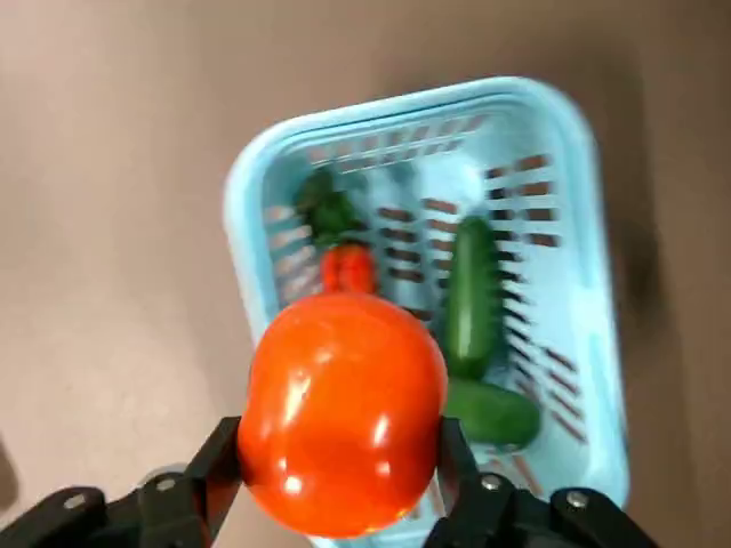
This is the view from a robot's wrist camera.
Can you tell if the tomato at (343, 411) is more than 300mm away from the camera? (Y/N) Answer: N
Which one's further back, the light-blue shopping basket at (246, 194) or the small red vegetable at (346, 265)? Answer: The small red vegetable
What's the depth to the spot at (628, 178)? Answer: Approximately 392mm
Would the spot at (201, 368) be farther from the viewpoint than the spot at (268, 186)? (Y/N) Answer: Y
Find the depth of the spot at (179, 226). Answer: Approximately 388mm
